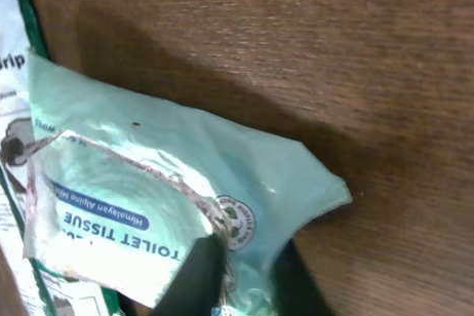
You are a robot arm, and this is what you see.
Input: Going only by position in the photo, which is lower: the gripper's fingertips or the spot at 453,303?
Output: the spot at 453,303
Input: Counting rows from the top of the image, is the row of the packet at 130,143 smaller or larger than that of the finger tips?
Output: smaller
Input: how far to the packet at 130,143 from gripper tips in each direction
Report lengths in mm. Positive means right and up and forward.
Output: (-32, +28, +16)
